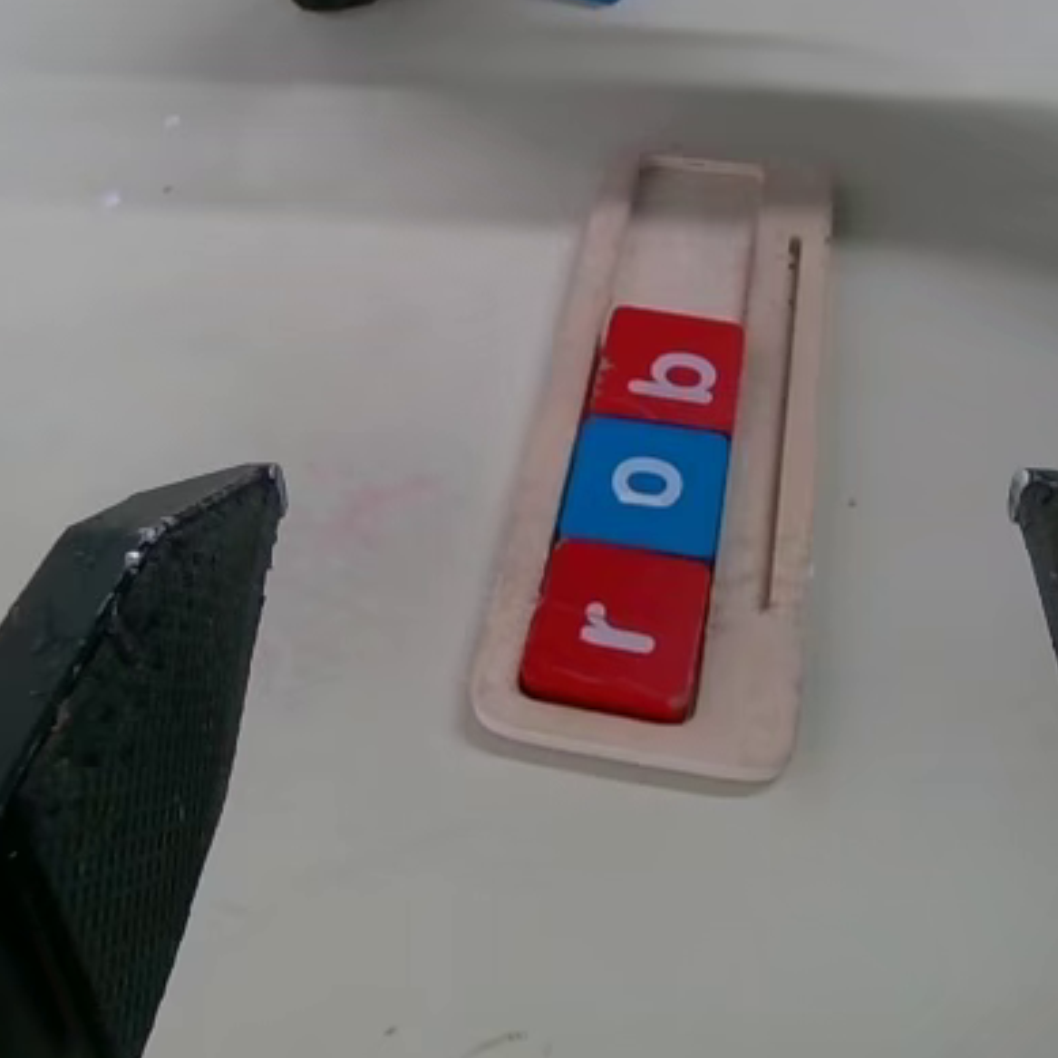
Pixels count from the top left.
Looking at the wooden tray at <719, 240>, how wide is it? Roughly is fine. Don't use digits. six centimetres
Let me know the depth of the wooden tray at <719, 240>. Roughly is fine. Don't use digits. twenty-seven centimetres
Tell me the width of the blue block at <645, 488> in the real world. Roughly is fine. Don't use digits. three centimetres
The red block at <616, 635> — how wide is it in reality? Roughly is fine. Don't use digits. three centimetres
